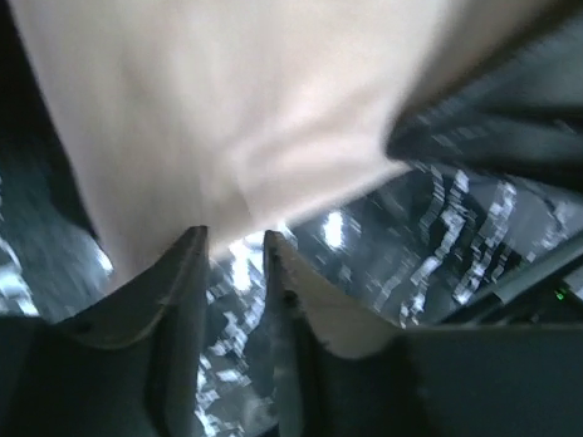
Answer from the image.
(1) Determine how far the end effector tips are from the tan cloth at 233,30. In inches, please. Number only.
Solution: 2.4
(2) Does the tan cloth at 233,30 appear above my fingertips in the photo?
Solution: yes
